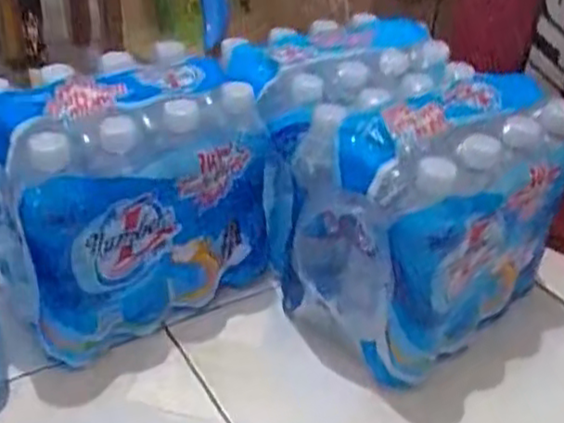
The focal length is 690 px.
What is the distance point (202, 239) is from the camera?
0.677m

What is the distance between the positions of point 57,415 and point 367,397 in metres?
0.279

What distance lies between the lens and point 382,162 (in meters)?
0.609

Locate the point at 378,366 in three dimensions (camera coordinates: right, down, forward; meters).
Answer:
(0.090, 0.145, 0.644)

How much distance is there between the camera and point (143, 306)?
2.188ft

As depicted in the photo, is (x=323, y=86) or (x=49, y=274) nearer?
(x=49, y=274)

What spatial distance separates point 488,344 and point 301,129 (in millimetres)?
283

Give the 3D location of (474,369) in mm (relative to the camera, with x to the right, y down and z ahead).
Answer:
(184, 152, 662)

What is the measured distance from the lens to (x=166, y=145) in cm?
61.9

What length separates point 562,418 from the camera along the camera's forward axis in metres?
0.624

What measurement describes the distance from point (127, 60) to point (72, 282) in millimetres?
231

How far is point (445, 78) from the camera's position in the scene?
70.9cm

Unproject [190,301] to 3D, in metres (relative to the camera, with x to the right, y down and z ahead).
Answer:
(-0.093, 0.092, 0.704)

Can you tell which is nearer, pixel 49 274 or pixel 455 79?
pixel 49 274

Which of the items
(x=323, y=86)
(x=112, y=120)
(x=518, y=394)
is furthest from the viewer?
(x=323, y=86)

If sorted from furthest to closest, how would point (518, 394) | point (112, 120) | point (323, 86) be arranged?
point (323, 86), point (518, 394), point (112, 120)

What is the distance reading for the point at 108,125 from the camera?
586 mm

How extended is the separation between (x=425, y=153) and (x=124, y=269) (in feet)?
0.936

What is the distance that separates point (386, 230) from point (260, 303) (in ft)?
0.720

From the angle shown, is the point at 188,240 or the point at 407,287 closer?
the point at 407,287

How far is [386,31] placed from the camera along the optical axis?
802mm

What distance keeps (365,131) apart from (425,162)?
77 millimetres

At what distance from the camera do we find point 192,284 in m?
0.697
